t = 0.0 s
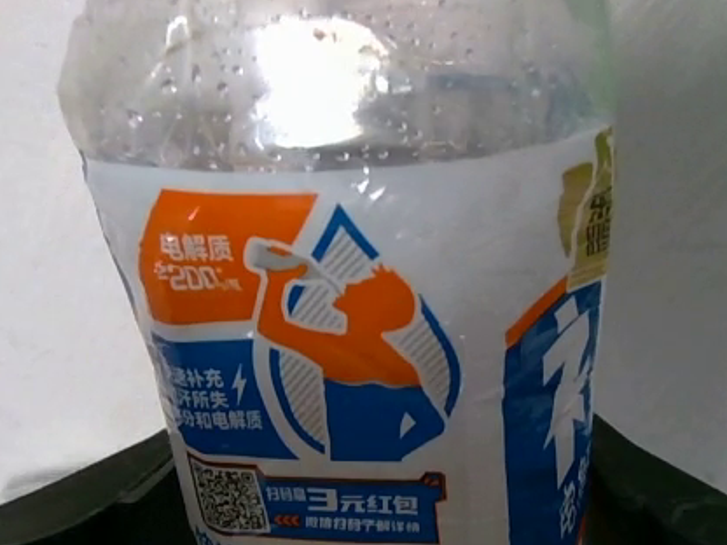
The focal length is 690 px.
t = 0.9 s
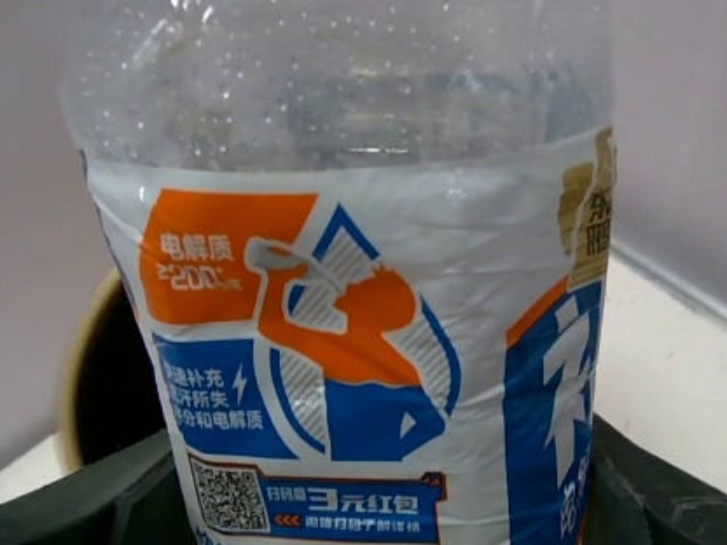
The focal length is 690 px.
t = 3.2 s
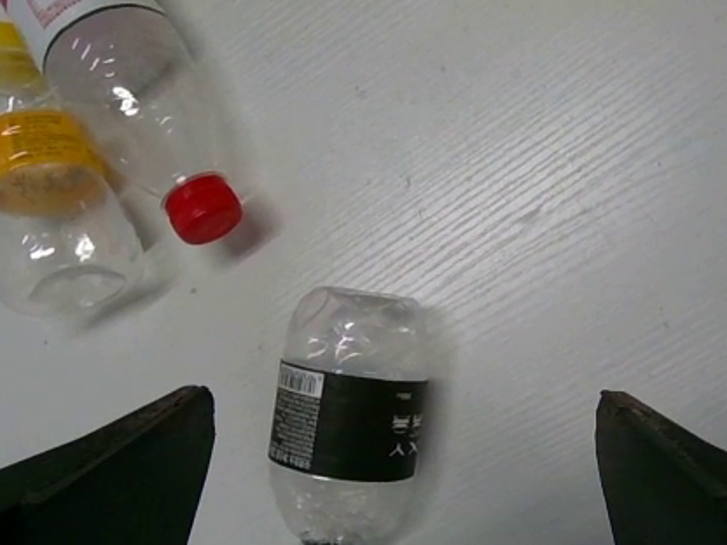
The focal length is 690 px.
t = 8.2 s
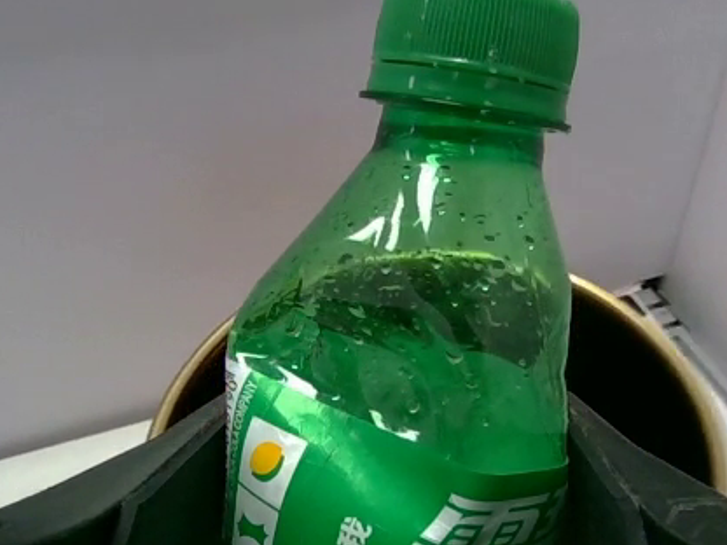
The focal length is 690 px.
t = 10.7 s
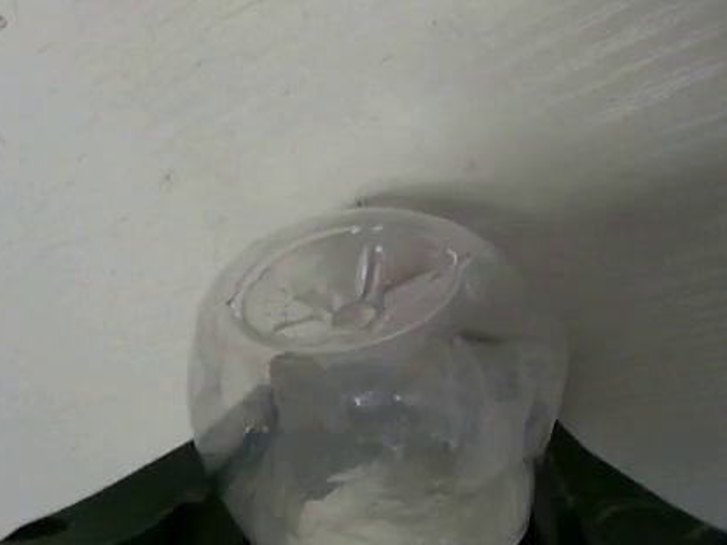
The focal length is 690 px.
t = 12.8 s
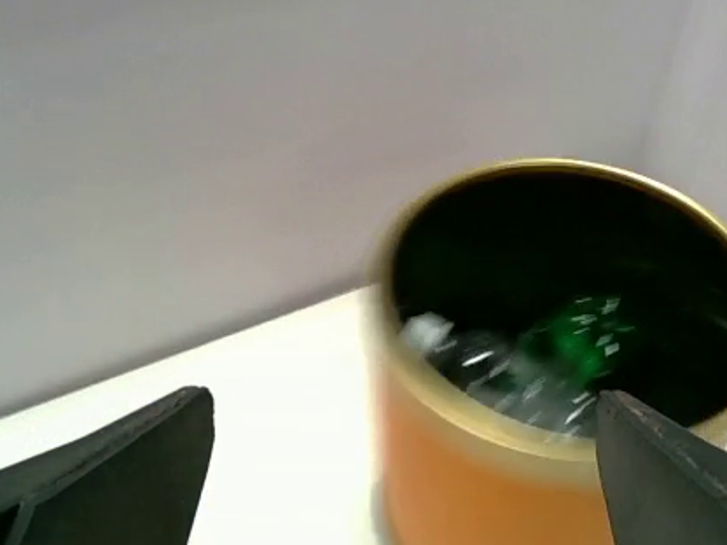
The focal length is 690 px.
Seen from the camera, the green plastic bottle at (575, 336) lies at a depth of 47.4 centimeters.
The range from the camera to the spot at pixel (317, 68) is 55.9 centimeters.
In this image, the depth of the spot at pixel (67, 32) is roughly 46.8 centimeters.
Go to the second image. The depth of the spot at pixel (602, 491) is 9.3 centimeters.
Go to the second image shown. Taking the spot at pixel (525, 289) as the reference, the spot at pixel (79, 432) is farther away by 21.9 centimeters.
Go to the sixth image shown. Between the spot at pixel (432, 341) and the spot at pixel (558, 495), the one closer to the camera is the spot at pixel (558, 495).
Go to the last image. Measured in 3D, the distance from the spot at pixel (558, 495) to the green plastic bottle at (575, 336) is 18.1 centimeters.
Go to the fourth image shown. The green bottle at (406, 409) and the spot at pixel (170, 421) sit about 20.6 centimeters from each other.
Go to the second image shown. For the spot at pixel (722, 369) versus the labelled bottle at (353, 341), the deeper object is the spot at pixel (722, 369).
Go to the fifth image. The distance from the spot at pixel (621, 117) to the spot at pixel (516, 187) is 2.2 centimeters.
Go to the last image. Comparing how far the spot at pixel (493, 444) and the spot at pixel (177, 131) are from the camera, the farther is the spot at pixel (177, 131).
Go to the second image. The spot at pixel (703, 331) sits 54.3 centimeters from the camera.
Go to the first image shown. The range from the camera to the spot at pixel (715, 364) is 15.2 centimeters.
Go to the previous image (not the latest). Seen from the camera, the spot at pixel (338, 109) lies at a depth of 13.3 centimeters.
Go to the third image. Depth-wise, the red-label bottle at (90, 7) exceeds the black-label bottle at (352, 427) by 4.9 centimeters.
